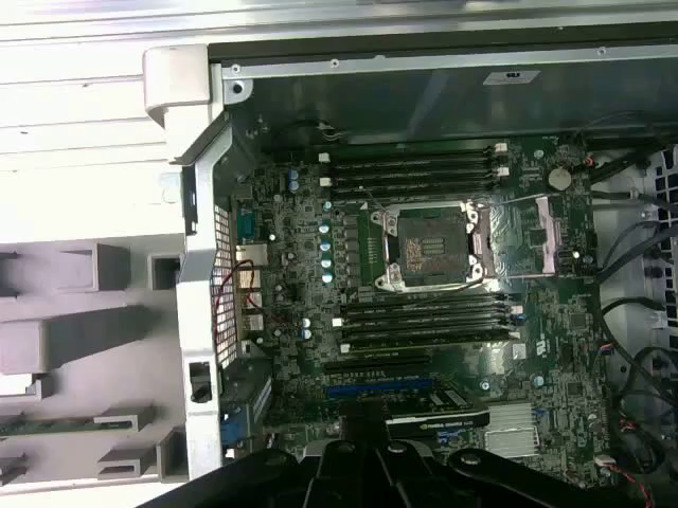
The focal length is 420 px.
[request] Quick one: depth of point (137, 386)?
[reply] 36.2cm
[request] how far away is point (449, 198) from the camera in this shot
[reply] 35.9cm
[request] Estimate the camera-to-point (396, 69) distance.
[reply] 21.2cm
